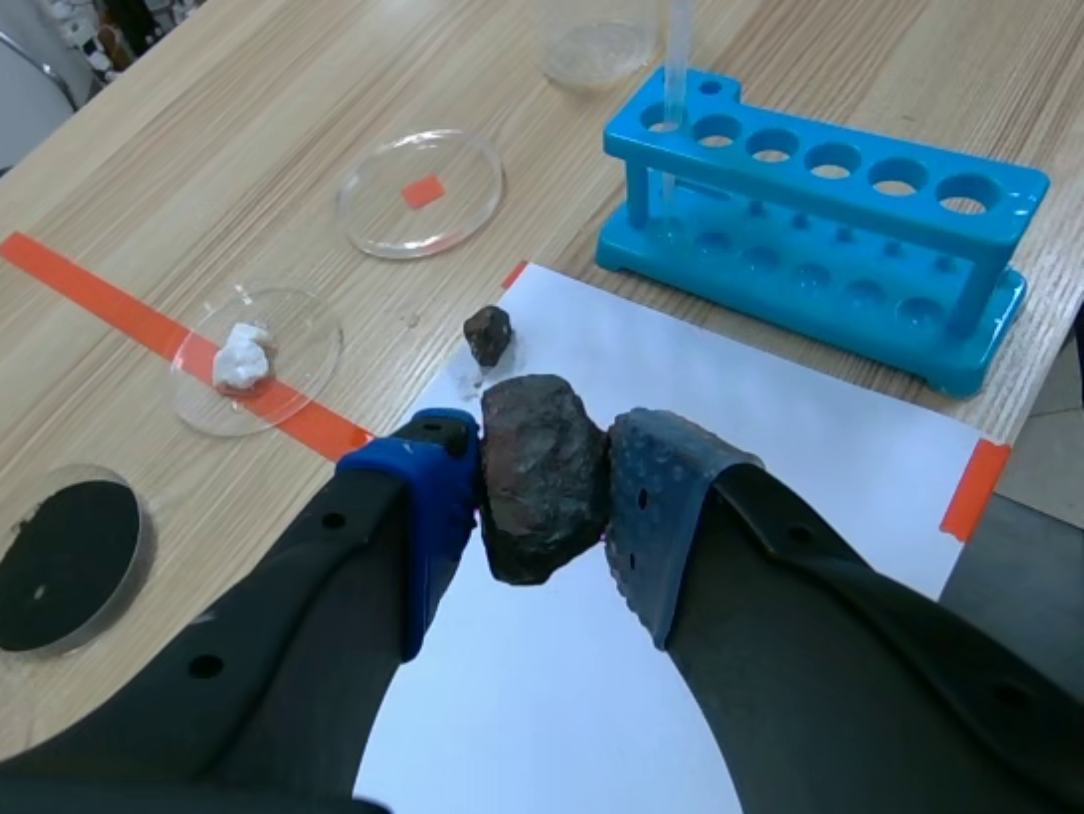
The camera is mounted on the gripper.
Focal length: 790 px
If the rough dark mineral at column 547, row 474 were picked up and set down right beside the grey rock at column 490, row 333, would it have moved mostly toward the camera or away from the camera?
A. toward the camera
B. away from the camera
B.
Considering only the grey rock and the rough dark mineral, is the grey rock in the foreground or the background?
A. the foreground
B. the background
B.
